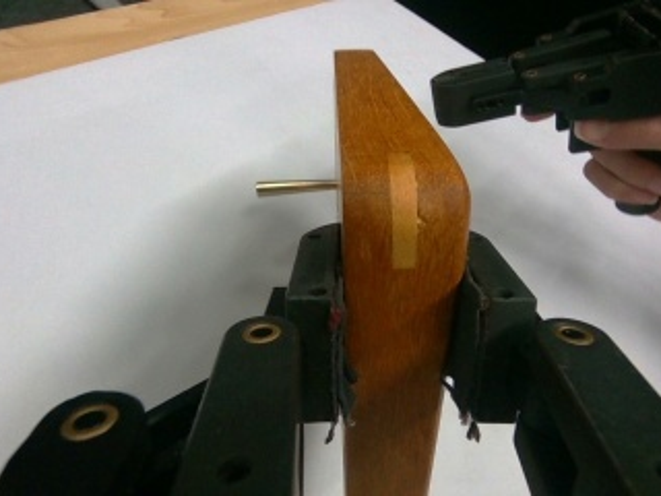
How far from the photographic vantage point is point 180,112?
0.319m

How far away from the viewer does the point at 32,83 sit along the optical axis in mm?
302

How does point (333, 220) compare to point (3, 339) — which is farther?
point (333, 220)

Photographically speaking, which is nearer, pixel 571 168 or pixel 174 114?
pixel 174 114

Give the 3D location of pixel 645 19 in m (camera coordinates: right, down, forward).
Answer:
(0.150, -0.109, 0.206)

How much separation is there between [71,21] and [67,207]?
0.228 m

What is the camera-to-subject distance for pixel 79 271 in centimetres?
23.0

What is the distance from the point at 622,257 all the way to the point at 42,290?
39.2cm

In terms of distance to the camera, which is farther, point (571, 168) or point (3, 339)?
point (571, 168)

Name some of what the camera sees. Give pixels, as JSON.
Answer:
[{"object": "thin brass peg", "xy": [294, 187]}]

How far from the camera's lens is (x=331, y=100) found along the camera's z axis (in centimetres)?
37.4

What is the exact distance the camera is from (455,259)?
0.264ft

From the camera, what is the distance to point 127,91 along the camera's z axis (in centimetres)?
31.9

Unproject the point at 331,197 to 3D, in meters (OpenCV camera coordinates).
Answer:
(0.001, -0.034, 0.304)

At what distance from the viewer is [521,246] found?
12.68 inches

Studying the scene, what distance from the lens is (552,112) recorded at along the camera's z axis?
21.6cm

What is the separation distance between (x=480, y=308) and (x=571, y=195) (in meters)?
0.358

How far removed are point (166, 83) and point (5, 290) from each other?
0.613ft
